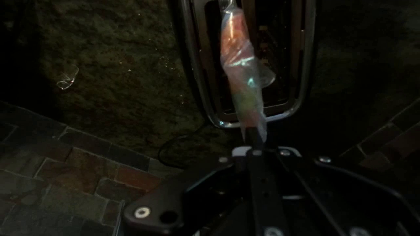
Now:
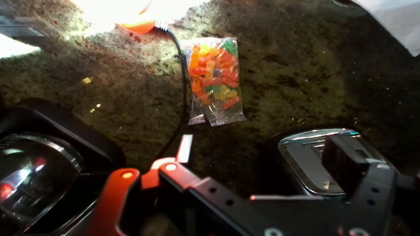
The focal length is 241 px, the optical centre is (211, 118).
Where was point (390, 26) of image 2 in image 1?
out of view
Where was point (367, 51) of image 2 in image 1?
out of view
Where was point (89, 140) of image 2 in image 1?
out of view
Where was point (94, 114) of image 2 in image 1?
out of view
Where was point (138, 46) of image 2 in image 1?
out of view
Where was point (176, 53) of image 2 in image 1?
out of view
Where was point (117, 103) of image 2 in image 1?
out of view
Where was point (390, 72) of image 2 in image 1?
out of view
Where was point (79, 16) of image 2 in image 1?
out of view
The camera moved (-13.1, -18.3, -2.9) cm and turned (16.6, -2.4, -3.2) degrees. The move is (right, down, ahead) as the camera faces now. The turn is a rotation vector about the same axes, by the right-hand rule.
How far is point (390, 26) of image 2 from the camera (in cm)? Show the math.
Same point in image 1: out of view, so can't triangulate
Estimated depth ≈ 36.8 cm
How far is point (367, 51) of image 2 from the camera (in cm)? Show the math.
Same point in image 1: out of view, so can't triangulate
Estimated depth ≈ 38.2 cm
